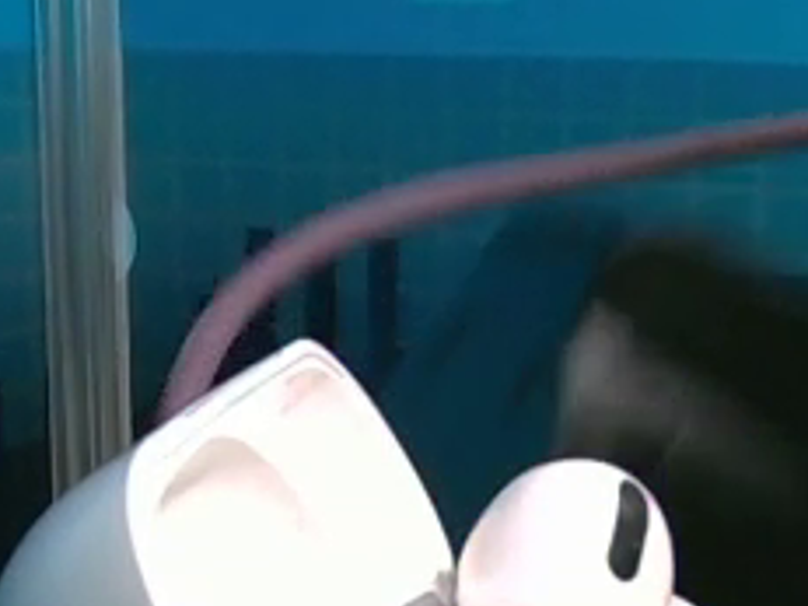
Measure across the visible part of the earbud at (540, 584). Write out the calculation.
Real size ≈ 1.3 cm
Endpoints: (456, 584), (673, 584)
Apparent size = 673 − 456 = 217 px
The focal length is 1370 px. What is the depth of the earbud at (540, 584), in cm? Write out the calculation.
Distance = focal length × real size ÷ apparent size = 1370 × 1.3 ÷ 217 = 8.2 cm
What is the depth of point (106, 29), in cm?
84.8
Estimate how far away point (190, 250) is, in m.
0.869
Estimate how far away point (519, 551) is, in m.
0.083
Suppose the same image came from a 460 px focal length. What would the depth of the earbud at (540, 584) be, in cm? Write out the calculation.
Distance = focal length × real size ÷ apparent size = 460 × 1.3 ÷ 217 = 2.8 cm
